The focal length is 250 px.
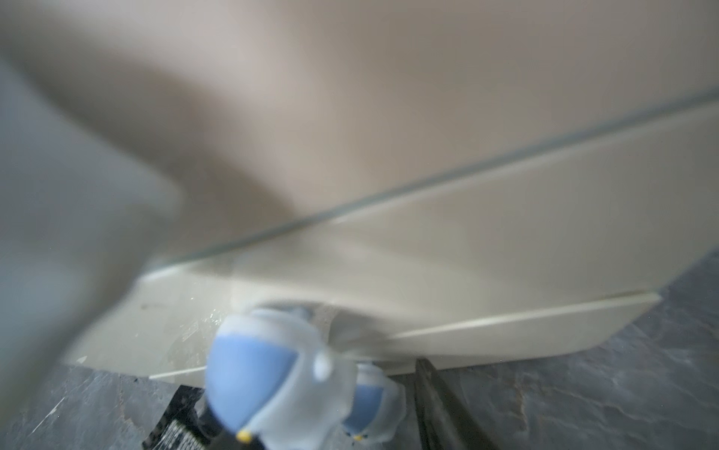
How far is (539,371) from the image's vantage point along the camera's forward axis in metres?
0.102

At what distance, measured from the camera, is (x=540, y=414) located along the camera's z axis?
96 millimetres

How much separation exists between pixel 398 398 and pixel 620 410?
0.257 ft

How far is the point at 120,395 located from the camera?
0.175 meters

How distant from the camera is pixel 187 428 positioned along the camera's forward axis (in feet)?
0.408

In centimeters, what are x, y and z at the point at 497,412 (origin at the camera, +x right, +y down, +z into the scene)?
(5.9, 7.0, 10.1)

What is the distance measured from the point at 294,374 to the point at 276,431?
0.011 metres

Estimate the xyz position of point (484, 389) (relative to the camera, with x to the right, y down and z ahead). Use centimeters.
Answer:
(5.6, 6.5, 10.6)

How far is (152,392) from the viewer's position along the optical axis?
16.7 cm

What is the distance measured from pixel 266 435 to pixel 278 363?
0.047 ft

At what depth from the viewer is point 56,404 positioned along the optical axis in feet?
0.631

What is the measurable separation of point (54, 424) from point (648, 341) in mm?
353

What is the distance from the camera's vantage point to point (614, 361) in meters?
0.097

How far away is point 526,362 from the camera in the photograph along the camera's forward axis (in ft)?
0.343

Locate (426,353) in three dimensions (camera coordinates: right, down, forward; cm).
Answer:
(2.9, 4.6, 9.7)

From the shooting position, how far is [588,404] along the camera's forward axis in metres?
0.093

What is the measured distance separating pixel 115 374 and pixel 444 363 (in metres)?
0.237
